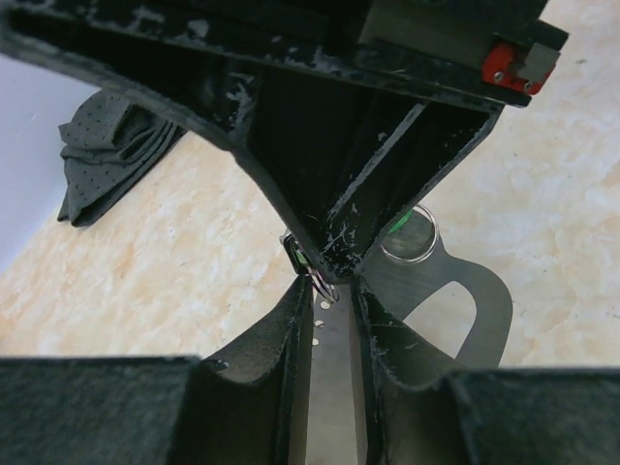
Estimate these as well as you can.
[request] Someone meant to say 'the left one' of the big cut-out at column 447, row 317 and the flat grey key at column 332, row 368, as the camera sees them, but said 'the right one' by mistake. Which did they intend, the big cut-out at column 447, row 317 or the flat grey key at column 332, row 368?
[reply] the flat grey key
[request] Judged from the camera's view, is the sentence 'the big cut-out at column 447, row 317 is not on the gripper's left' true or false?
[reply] true
